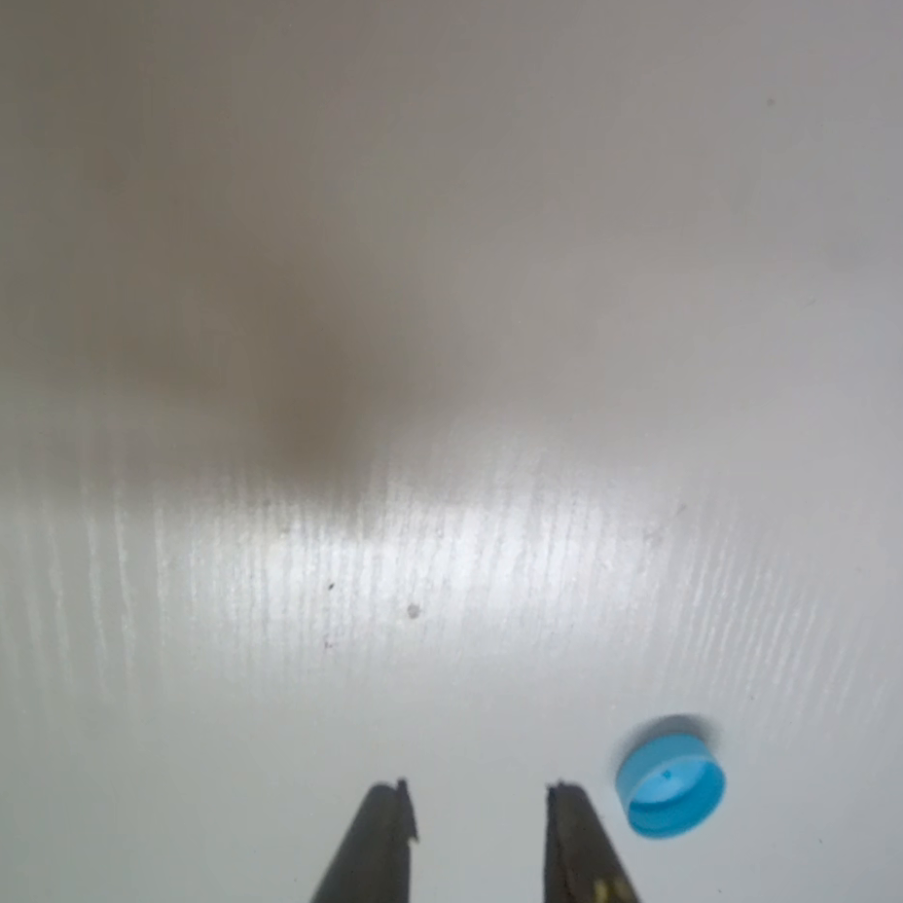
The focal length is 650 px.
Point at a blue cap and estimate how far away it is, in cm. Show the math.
Location: (671, 782)
Edge pixels: (624, 808), (716, 761)
Span in the image = sqrt((716 - 624)^2 + (808 - 761)^2) = 103 px
Physical span ≈ 2.6 cm
Depth = focal length * physical span / span in the image = 650 * 2.6 / 103 = 16.4 cm
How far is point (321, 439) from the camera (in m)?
0.111
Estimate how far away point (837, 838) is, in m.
0.192
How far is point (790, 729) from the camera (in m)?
0.168
